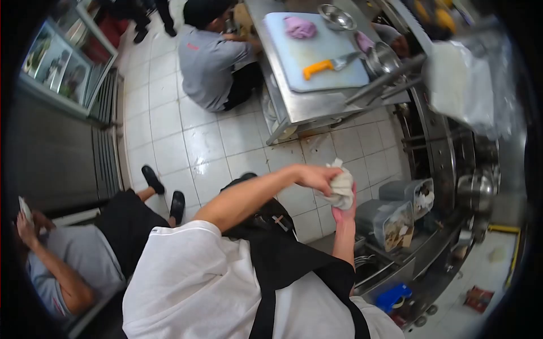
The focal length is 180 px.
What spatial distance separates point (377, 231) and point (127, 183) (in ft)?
6.77

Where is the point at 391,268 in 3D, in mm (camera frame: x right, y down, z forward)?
(990, 872, 999)

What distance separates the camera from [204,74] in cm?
130.4

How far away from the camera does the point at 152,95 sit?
1.23 metres

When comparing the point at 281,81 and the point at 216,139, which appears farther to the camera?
the point at 216,139

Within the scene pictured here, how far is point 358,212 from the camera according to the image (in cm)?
140.3

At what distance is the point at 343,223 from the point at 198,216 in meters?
0.38

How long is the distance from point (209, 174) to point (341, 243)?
110.4 cm

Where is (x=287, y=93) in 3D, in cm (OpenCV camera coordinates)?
(4.7, -23.4, 54.4)

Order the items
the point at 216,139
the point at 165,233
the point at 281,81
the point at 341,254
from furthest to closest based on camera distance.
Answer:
the point at 216,139 > the point at 281,81 > the point at 341,254 > the point at 165,233

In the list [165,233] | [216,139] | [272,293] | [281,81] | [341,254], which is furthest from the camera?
[216,139]

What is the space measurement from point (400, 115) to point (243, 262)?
200.8 centimetres

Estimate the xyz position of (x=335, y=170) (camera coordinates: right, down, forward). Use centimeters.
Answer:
(16.8, 1.6, 44.6)

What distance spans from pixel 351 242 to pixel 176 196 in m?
1.26

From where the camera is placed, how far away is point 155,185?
1159mm

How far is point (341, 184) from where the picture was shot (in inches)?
17.00

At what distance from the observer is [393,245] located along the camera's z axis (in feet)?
3.26

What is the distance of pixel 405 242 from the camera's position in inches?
37.92

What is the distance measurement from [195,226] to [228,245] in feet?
0.51

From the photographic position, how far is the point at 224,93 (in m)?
1.31

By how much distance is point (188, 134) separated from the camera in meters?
1.29

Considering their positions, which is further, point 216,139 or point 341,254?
point 216,139

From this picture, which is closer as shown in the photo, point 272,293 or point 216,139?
point 272,293
